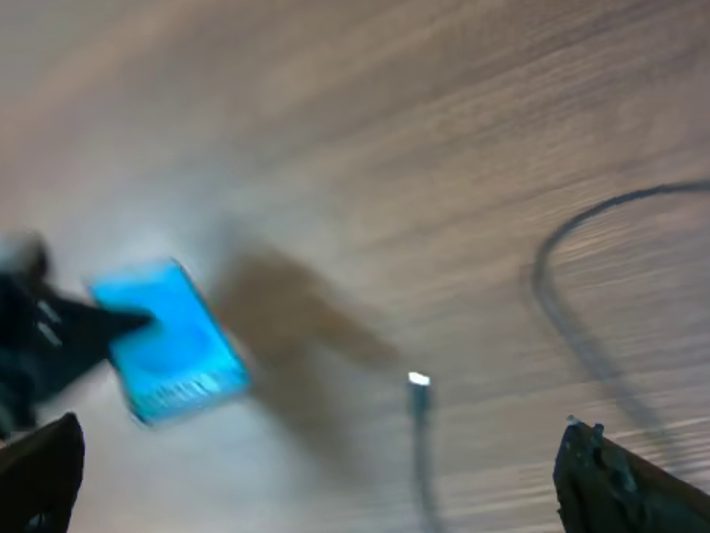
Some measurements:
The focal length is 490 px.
Comparing the spot at (523, 123) with the phone @ (170, 359), the nearer to the camera is the phone @ (170, 359).
Between the spot at (660, 264) and the spot at (189, 504), the one that lies farther from the camera is the spot at (189, 504).
By my estimate, the spot at (80, 174) is 0.518m from the camera.
The direct distance between the phone @ (170, 359) and the spot at (660, 264) works out to 0.330m.
From the viewpoint of this photo, the spot at (615, 229) is 0.352m away.
The distance from the camera to the spot at (429, 361) is 0.379m.
Measured in 3D, the distance from the spot at (429, 361) to the spot at (189, 504) is 0.252m.
Along the camera's viewing axis, the spot at (315, 159) is 0.430m out.
